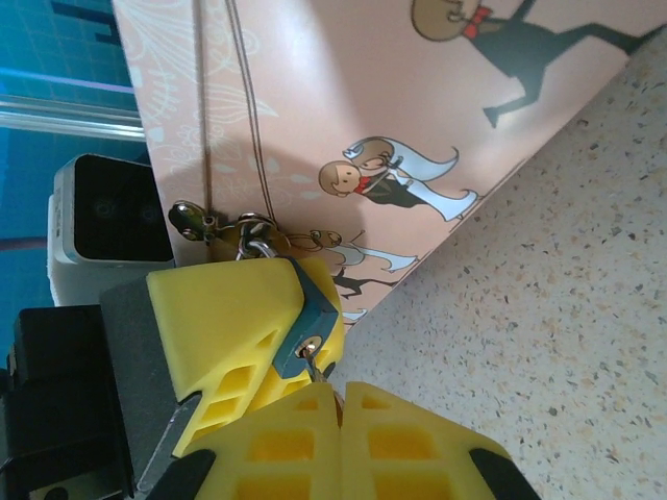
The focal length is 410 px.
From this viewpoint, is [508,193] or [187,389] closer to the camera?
[187,389]

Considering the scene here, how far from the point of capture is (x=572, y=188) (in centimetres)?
15.2

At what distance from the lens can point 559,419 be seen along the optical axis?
15.5 cm

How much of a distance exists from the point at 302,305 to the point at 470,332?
0.409 ft

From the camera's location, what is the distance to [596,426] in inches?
5.59

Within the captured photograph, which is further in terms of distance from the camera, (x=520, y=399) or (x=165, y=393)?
(x=520, y=399)

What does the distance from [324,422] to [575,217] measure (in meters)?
0.128

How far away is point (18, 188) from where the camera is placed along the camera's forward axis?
0.686 meters

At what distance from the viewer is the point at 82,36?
59.3cm

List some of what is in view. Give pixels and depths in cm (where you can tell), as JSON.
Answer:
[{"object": "key", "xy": [309, 351], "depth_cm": 11.5}, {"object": "padlock", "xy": [311, 313], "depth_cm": 10.7}, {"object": "pink tin", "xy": [417, 115]}]

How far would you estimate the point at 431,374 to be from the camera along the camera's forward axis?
233mm

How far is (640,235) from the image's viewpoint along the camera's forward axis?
129 millimetres

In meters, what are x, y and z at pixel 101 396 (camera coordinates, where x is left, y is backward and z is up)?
(0.074, -0.128, -0.045)

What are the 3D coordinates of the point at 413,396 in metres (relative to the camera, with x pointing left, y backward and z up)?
(-0.048, -0.250, -0.088)

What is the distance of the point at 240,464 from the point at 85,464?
0.089 m

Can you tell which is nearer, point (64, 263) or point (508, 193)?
point (64, 263)

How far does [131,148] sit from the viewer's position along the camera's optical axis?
30.30 inches

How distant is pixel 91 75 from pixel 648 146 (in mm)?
779
